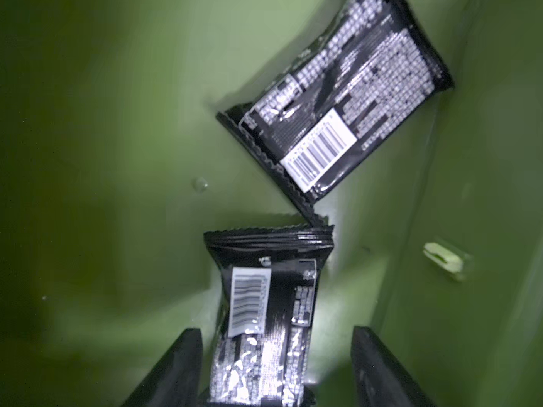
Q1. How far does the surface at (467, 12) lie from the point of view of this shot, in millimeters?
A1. 90 mm

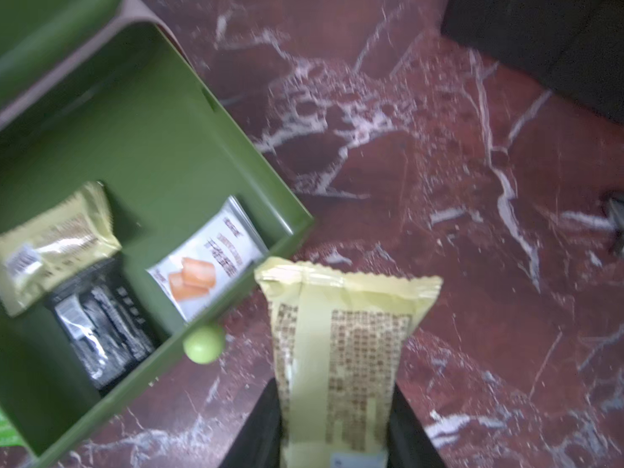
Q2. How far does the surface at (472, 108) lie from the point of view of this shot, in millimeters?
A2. 288 mm

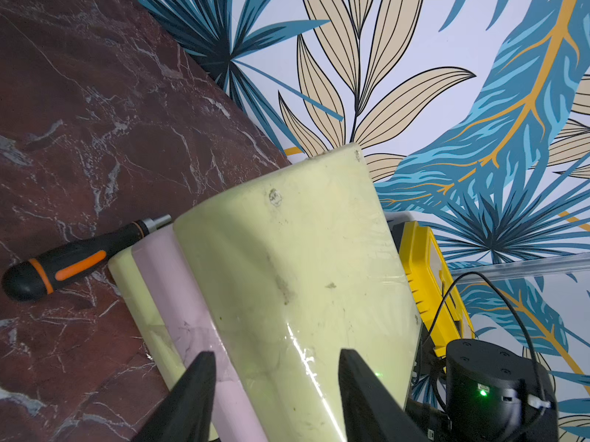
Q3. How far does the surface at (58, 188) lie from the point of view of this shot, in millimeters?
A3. 238 mm

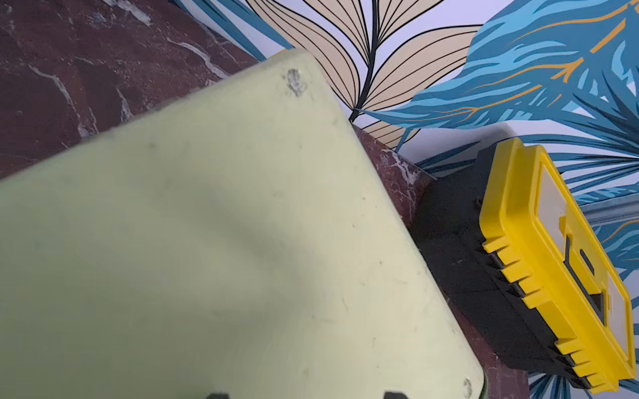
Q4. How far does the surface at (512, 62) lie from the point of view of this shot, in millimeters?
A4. 435 mm

